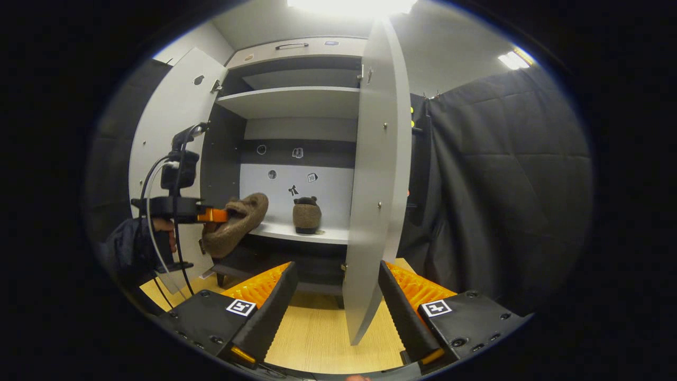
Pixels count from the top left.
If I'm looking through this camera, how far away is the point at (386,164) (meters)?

0.165 m.

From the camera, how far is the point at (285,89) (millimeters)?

371 mm.

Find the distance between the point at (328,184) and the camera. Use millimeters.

668 mm.

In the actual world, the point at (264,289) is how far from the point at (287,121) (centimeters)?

70.9 cm.

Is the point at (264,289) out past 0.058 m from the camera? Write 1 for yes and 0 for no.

1

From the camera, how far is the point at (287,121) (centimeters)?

63.5 cm.

